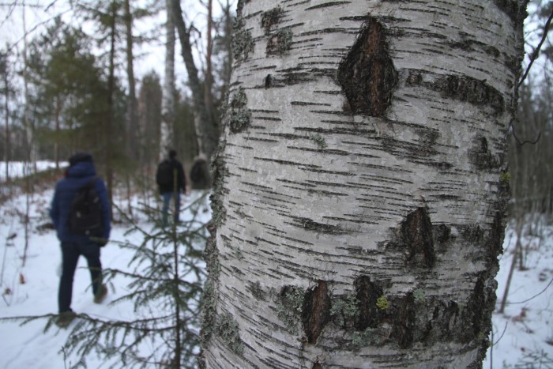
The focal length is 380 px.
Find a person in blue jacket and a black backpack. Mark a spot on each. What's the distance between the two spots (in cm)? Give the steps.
Person in blue jacket: at (77, 241), depth ≈ 374.4 cm
Black backpack: at (86, 211), depth ≈ 373.3 cm
Difference in the image plane ≈ 31.4 cm
Depth difference = 374.4 − 373.3 = 1.1 cm
Distance = √(difference in the image plane² + depth difference²) = √(31.4² + 1.1²) = 31.4 cm
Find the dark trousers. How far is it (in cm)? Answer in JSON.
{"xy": [71, 266], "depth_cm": 379.2}
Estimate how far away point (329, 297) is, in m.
1.25
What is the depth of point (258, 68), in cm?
135.1
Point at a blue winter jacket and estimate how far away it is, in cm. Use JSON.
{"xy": [67, 196], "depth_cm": 371.7}
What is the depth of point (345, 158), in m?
1.24
